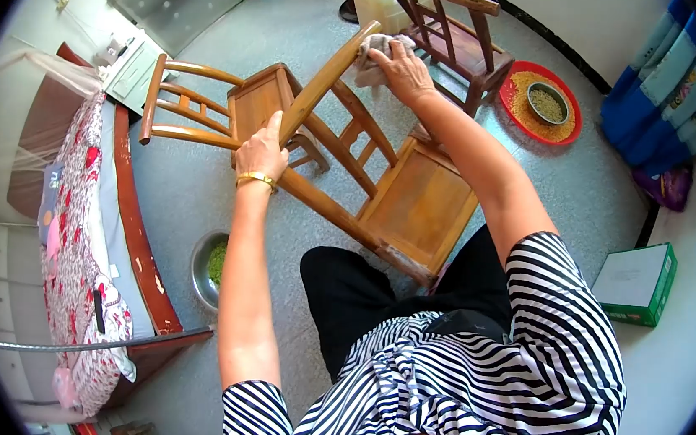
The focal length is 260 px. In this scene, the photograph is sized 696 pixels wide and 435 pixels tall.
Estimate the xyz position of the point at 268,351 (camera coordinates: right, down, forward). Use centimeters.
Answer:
(-9.3, 15.5, 26.0)

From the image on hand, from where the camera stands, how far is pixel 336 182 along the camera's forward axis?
0.98m

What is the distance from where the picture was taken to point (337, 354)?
19.21 inches

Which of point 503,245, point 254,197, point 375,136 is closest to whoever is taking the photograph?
point 503,245

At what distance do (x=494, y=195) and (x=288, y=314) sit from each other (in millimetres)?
876

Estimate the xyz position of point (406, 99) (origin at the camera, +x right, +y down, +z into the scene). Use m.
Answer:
(0.098, -0.198, 0.392)

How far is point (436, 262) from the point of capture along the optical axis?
0.59m

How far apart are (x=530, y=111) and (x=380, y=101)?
684 millimetres

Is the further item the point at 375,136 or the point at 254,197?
the point at 375,136

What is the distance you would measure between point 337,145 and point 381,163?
0.54 m

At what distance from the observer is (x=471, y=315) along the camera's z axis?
1.390 feet

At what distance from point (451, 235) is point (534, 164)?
0.61 meters

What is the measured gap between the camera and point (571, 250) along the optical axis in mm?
727

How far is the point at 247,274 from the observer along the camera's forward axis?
11.09 inches

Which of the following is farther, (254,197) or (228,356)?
(254,197)

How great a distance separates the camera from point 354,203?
96.0cm

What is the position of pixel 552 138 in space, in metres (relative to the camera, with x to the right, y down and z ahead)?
(0.890, -0.338, 0.818)

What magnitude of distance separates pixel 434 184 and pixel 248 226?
47.7 cm

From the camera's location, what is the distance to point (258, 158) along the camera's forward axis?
0.34 metres

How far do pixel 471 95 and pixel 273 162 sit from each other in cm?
67.6

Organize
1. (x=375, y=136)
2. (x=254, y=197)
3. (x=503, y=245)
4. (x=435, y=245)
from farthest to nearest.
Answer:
(x=435, y=245)
(x=375, y=136)
(x=254, y=197)
(x=503, y=245)

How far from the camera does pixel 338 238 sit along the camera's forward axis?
94.7cm
